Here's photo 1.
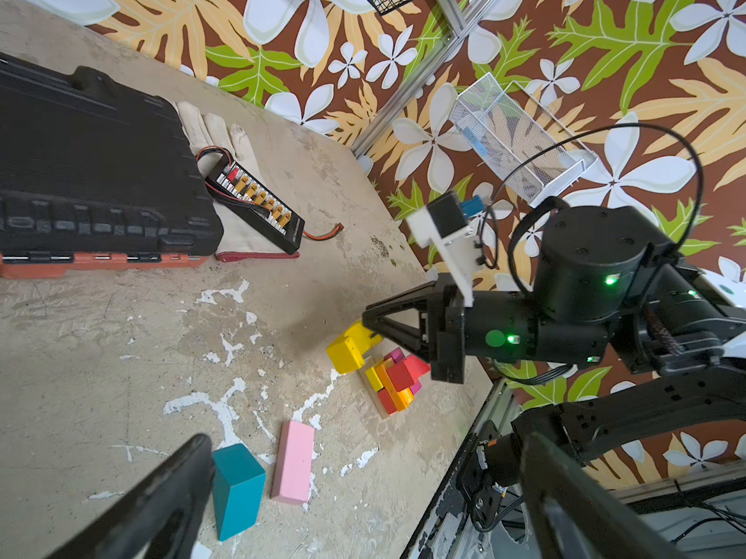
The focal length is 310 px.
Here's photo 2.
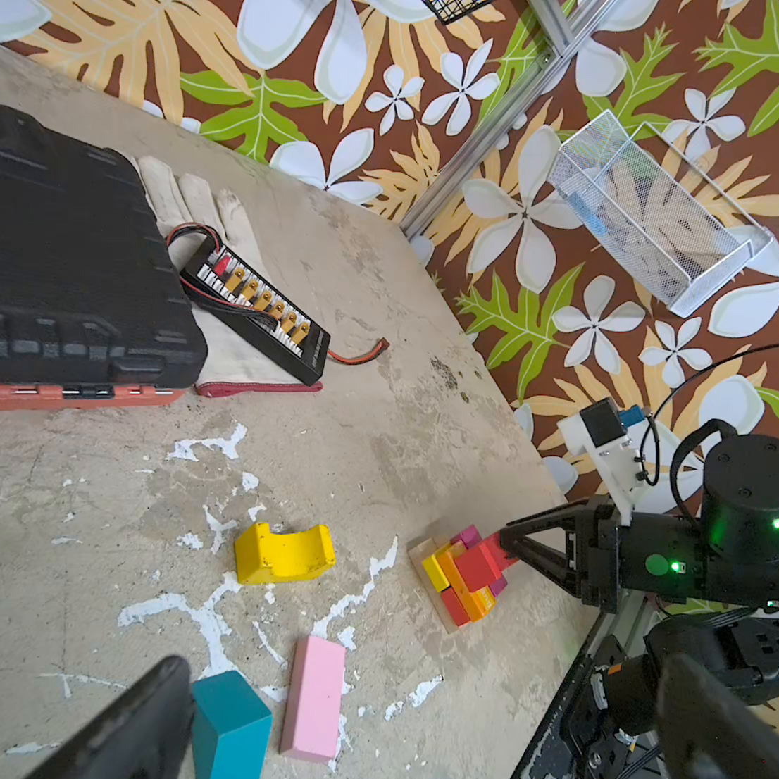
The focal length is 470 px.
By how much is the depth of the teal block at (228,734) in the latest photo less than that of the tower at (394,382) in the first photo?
6.5in
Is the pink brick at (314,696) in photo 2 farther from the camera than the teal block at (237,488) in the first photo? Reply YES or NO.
YES
